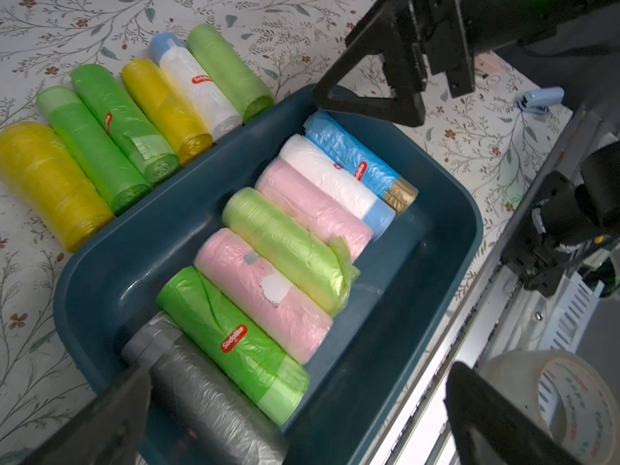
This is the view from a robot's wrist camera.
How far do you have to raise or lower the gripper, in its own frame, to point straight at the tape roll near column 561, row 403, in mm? down by 229mm
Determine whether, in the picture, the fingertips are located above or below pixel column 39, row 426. above
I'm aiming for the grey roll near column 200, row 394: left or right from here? left
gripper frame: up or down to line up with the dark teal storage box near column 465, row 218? down
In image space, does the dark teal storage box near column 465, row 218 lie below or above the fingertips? above
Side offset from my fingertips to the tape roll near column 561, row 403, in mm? right by 284mm
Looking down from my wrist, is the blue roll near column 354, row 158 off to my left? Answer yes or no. no
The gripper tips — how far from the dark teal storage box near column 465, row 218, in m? around 0.297m
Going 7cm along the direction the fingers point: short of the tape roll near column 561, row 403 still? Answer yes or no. yes
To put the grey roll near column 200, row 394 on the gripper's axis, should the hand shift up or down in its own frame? down
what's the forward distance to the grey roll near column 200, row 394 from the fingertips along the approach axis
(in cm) around 8.1cm
